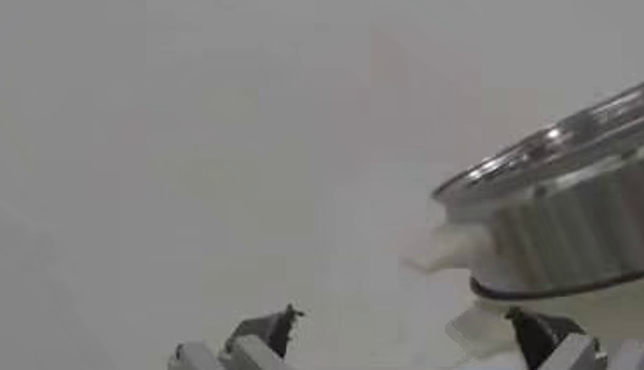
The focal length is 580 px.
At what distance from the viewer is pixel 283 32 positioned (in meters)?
0.668

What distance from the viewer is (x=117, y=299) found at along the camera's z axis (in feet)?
2.090

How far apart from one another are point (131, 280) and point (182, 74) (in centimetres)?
23.1

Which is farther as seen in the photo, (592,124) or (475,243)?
(592,124)

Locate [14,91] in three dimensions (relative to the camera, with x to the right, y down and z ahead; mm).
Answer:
(-320, -97, 629)

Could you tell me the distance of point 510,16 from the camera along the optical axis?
2.298 ft

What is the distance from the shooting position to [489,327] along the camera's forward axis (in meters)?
0.354

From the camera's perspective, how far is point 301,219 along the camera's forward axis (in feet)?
2.174

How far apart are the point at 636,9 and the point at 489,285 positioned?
22.33 inches

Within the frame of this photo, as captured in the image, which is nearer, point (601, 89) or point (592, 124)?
point (592, 124)

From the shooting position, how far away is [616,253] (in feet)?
0.896

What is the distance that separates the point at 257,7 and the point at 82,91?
0.688 ft

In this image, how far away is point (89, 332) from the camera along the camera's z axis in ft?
2.075

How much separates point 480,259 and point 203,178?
38.9cm

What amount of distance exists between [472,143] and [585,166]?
0.419m

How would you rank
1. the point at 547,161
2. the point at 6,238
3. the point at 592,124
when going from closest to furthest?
1. the point at 547,161
2. the point at 592,124
3. the point at 6,238

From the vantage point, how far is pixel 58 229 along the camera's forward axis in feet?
2.074

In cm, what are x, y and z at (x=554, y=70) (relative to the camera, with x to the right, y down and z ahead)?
(29.2, -14.4, 70.4)

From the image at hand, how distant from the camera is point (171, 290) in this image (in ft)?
2.113

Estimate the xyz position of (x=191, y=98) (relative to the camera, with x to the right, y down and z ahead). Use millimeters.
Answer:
(-143, -95, 652)

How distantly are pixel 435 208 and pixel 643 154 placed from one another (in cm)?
42.3

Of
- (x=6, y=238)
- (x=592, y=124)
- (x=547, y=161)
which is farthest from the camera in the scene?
(x=6, y=238)

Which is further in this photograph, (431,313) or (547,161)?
(431,313)
